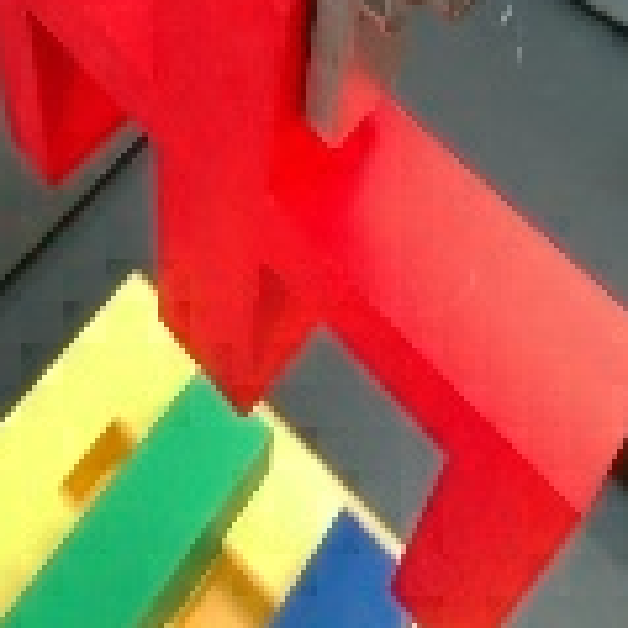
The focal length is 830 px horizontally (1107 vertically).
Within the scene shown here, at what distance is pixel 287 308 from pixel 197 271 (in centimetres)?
2.2

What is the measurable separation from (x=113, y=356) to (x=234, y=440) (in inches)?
2.96

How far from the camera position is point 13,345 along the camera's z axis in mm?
433

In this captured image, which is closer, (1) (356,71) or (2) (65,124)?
(1) (356,71)

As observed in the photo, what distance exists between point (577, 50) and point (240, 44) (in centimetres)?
48.8

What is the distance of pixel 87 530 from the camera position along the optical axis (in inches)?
12.29

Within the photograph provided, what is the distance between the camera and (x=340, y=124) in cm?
13.9

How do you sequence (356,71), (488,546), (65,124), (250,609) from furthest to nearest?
(250,609), (65,124), (488,546), (356,71)

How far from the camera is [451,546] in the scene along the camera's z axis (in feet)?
0.547

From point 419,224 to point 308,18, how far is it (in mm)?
37

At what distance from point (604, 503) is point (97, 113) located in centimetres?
30.7

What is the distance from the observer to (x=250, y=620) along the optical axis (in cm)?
35.5

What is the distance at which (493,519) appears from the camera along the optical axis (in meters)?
0.153

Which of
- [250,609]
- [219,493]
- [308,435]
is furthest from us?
[308,435]

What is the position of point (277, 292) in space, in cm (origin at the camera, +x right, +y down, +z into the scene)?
(-0.8, -0.4, 18.0)

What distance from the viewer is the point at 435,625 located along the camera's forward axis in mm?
186

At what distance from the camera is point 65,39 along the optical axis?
0.178 m

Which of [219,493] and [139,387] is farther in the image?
[139,387]

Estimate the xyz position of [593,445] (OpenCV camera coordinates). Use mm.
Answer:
(44, 15, 141)

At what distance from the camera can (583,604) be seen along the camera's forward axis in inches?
16.10

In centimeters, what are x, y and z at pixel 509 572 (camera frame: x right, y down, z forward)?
(3.4, 3.4, 15.7)

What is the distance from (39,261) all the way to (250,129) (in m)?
0.346

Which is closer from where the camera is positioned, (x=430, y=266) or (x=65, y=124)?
(x=430, y=266)
